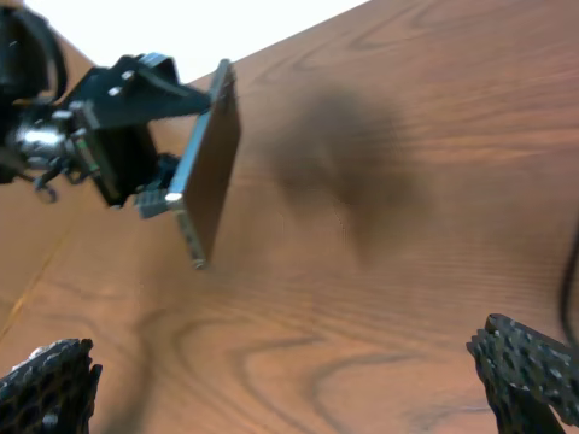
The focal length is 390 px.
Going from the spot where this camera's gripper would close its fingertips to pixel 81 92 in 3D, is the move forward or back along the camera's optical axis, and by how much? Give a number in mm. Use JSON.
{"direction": "forward", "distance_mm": 153}

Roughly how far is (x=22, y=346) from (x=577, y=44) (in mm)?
952

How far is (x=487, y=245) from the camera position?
31.2cm

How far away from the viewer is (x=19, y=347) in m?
0.734

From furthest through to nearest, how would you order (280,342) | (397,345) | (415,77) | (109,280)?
(109,280), (415,77), (280,342), (397,345)

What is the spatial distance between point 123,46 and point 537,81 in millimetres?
859

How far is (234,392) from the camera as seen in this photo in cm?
38.2

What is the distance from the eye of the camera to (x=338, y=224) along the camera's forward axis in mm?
415

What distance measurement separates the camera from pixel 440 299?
312 mm

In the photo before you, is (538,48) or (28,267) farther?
(28,267)

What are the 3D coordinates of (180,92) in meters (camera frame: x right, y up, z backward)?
(-0.076, 0.087, -0.268)

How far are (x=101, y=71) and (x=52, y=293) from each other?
669 millimetres

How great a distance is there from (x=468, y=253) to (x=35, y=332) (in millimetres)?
774

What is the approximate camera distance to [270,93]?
25.65 inches

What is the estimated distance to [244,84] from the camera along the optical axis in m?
0.730

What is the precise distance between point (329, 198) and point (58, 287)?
2.061ft

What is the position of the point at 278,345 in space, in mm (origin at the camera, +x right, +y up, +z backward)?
(-12, -125, -381)

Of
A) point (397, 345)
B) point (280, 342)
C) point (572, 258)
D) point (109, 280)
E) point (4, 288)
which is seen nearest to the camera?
point (572, 258)

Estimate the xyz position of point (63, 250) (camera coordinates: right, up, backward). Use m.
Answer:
(-0.513, -0.075, -0.859)

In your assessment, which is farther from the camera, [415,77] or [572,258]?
[415,77]

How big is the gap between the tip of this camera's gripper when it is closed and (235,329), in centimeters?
34.5

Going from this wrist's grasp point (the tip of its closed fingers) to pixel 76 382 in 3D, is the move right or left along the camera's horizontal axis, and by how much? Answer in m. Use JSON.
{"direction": "left", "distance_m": 0.042}

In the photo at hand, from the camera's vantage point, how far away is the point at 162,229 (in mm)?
630

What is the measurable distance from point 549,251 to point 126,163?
32.7cm

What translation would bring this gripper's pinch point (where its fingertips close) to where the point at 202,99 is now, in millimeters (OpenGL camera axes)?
(-55, 114, -168)

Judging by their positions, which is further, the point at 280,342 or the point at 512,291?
the point at 280,342

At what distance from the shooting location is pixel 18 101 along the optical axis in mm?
294
